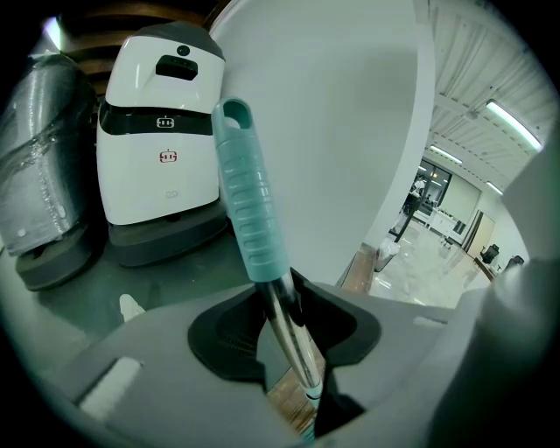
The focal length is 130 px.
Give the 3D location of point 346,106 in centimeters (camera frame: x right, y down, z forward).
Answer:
(17.5, -30.4, 26.8)

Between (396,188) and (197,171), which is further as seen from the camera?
(396,188)

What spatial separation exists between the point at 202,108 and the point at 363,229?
0.745 m

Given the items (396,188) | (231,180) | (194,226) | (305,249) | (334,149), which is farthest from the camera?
(396,188)

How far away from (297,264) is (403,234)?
319.0 centimetres

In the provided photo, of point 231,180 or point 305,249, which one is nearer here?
point 231,180

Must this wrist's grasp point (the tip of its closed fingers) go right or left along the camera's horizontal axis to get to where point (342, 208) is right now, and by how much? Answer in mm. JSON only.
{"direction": "right", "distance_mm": 169}

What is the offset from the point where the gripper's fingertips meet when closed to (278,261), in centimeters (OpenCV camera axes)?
(-1.0, -2.7, -2.9)

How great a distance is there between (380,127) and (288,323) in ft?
1.368

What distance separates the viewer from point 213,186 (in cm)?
63.7

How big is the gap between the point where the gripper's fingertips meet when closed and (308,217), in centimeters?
35.1

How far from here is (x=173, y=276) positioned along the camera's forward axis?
478 millimetres

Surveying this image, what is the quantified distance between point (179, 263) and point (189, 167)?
1.509ft

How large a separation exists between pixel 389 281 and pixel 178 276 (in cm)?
175.8

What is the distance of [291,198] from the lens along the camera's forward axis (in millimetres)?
467

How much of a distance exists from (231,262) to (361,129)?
0.753 metres

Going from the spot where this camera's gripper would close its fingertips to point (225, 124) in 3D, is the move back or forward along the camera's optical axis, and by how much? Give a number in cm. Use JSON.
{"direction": "back", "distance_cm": 4.2}

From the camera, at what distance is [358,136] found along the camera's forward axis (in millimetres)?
280

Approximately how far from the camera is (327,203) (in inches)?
15.31

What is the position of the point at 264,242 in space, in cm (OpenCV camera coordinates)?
(-1.0, 1.4, 7.7)

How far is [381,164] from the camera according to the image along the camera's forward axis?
0.267 m

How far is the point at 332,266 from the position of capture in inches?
17.18

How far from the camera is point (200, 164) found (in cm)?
50.5

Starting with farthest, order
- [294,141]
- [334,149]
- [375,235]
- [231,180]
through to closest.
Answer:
1. [375,235]
2. [294,141]
3. [334,149]
4. [231,180]

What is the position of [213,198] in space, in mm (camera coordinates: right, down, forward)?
(-369, -112, 654)

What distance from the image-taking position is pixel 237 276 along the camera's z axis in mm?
582

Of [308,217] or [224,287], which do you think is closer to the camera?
[308,217]
